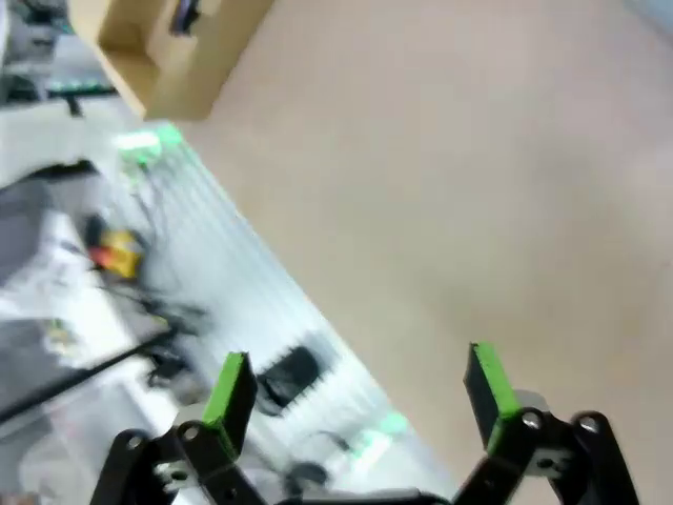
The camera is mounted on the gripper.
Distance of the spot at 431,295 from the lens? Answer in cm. 32.8
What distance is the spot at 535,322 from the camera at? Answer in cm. 28.6
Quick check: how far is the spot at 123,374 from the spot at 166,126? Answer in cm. 57.8
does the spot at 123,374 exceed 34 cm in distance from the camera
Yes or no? Yes
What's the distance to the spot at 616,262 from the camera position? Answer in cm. 23.9
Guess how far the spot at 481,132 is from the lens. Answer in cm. 27.0
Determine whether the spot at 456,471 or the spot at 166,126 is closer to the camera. spot at 456,471
